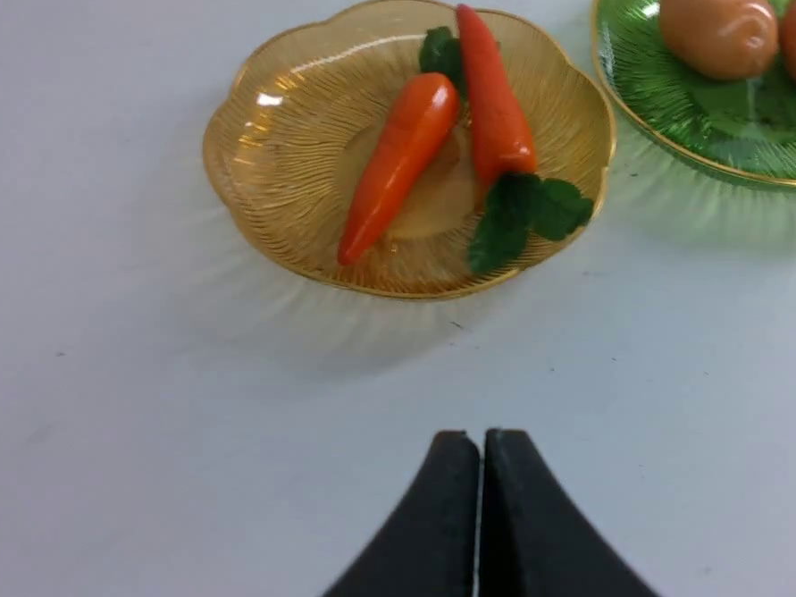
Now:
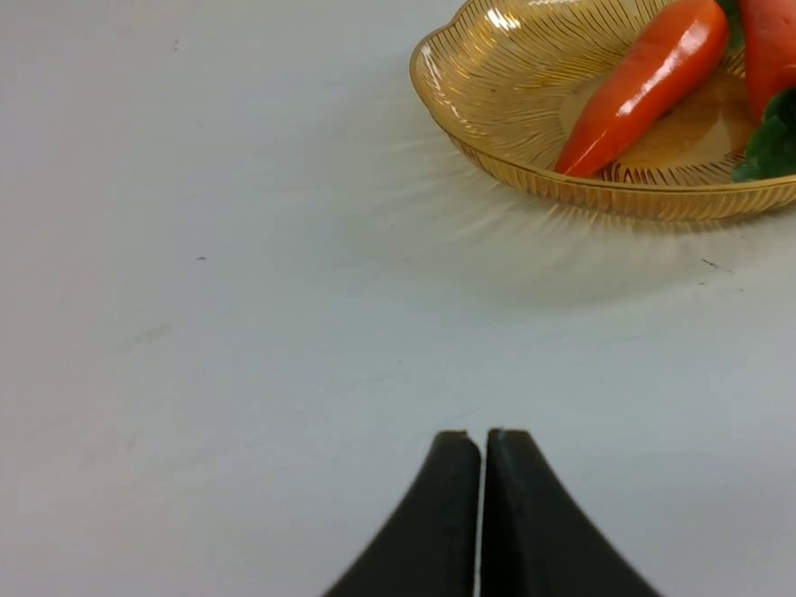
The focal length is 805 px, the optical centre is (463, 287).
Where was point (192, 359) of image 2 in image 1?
[78, 462]
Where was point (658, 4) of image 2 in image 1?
[405, 58]
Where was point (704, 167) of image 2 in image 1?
[450, 233]
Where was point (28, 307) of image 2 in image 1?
out of view
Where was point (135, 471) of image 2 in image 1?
[62, 566]
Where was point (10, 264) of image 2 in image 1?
out of view
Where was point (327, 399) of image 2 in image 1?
[193, 482]
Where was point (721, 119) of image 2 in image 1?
[458, 177]
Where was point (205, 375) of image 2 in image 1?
[92, 475]
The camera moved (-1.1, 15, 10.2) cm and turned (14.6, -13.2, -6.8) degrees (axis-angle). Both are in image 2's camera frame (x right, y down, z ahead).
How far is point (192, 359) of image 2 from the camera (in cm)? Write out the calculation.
In image 1: (78, 462)
Lens distortion: small
Corrected for the turn = (78, 462) rotated by (-14.6, 13.2, 6.8) degrees = (236, 631)
Shift in y = 631 - 359 = 272 px
Pixels from centre = 631 - 287 = 344 px
Depth = (focal length * move down - pixels from centre * move ahead) / shift = (805 * 15 - 344 * 10.2) / 272 = (12075 - 3508.8) / 272 = 8566.2 / 272 = 31.5 cm
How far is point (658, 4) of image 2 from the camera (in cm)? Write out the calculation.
In image 1: (405, 58)
Lens distortion: small
Corrected for the turn = (405, 58) rotated by (-14.6, 13.2, 6.8) degrees = (606, 274)
Shift in y = 274 - 4 = 270 px
Pixels from centre = 274 - 287 = -13 px
Depth = (focal length * move down - pixels from centre * move ahead) / shift = (805 * 15 - (-13) * 10.2) / 270 = (12075 - (-132.6)) / 270 = 12207.6 / 270 = 45.2 cm
